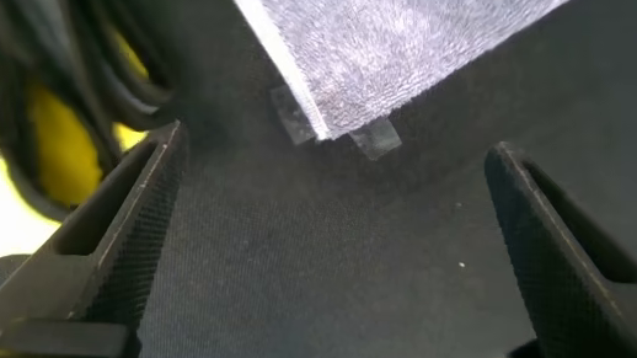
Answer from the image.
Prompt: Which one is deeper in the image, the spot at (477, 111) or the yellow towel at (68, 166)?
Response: the spot at (477, 111)

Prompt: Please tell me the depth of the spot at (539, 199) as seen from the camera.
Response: 97 mm

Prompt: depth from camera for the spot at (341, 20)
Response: 166 mm

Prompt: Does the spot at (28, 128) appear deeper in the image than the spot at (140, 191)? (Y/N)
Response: Y

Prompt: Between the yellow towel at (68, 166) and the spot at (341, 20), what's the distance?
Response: 117 mm

